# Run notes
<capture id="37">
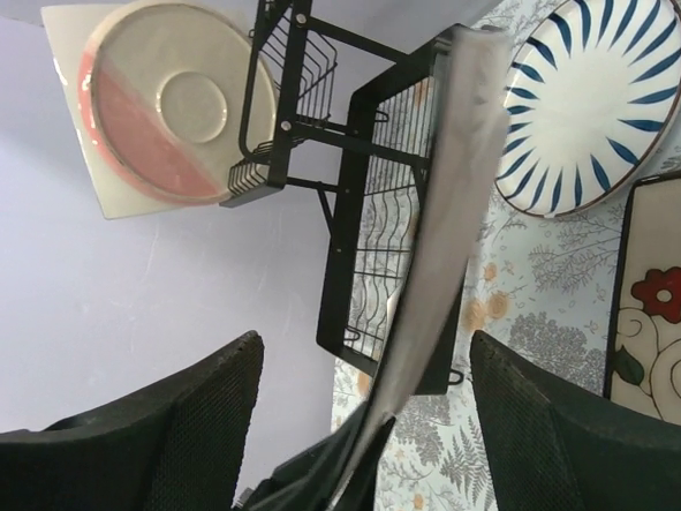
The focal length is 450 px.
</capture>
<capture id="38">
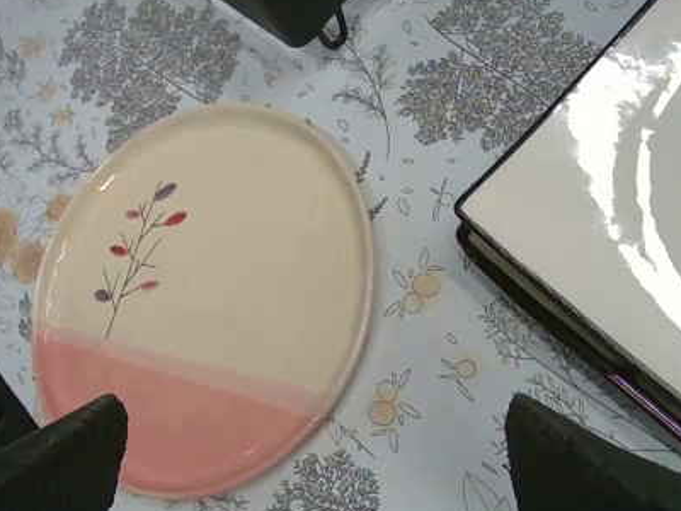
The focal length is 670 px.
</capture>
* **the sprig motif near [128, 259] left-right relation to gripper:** Left.
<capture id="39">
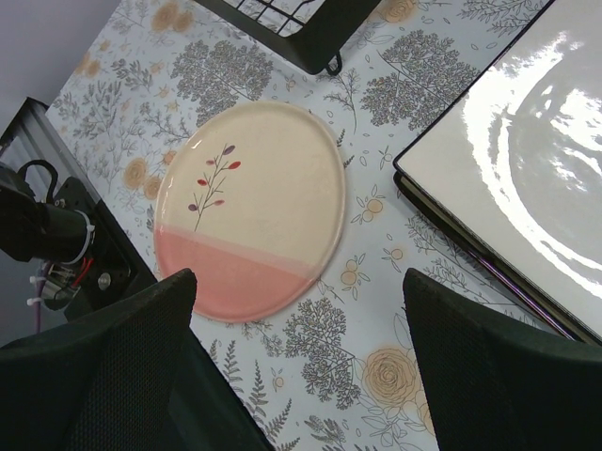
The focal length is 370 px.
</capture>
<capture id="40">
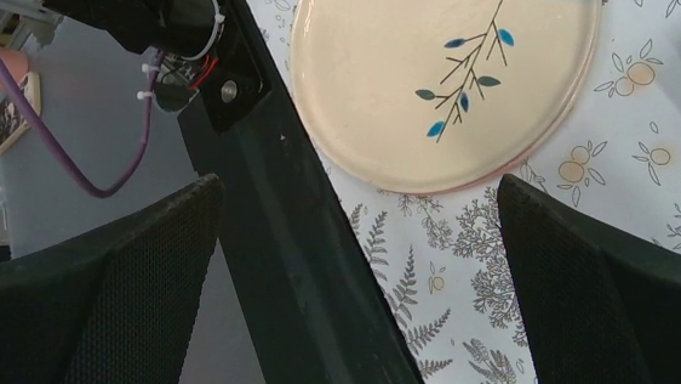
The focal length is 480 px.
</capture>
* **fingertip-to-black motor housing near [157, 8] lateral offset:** 16 cm left.
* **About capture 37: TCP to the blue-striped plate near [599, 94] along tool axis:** 29 cm.
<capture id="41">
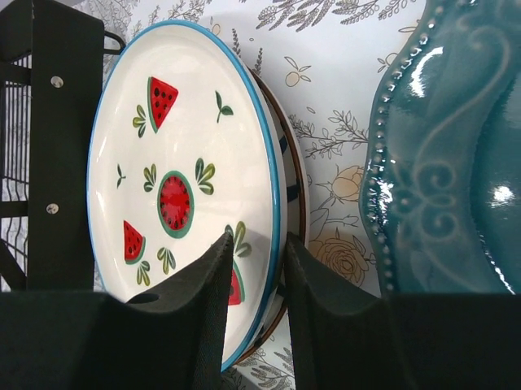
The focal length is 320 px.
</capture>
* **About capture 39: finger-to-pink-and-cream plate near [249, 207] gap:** 20 cm.
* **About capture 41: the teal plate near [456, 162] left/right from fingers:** 7 cm right.
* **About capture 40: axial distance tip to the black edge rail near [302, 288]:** 5 cm.
